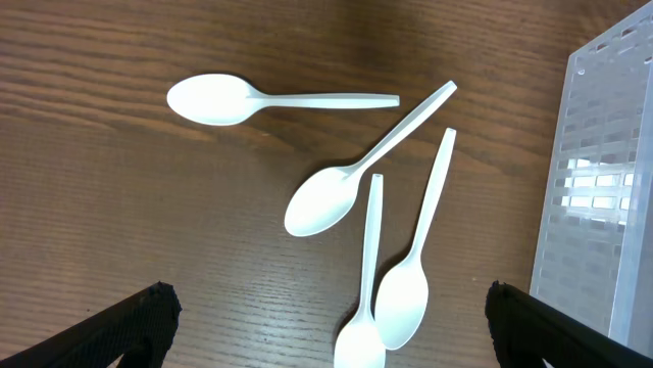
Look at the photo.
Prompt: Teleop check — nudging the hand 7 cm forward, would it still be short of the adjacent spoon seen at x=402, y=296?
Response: Yes

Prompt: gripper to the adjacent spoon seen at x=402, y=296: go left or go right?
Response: right

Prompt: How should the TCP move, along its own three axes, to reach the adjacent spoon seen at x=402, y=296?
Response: Right: 5.5 cm, down: 11.1 cm, forward: 11.4 cm

